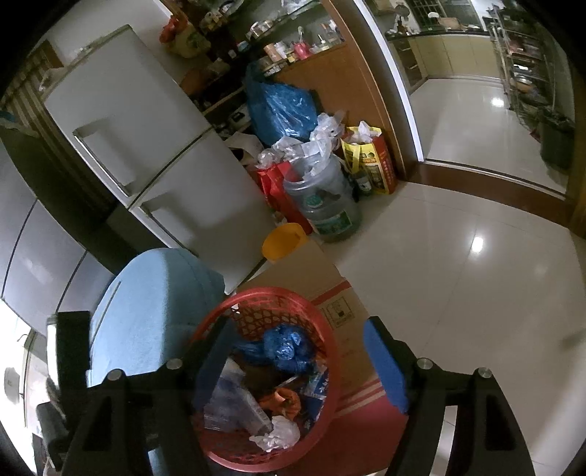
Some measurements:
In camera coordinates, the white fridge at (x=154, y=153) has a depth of 706 mm.
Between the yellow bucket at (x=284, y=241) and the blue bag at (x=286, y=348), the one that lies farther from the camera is the yellow bucket.
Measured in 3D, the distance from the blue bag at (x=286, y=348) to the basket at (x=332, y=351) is 73 mm.
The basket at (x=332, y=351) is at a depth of 208 mm.
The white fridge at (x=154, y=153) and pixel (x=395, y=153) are 1119 mm apart.
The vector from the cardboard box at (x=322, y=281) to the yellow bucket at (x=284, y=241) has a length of 556 mm.
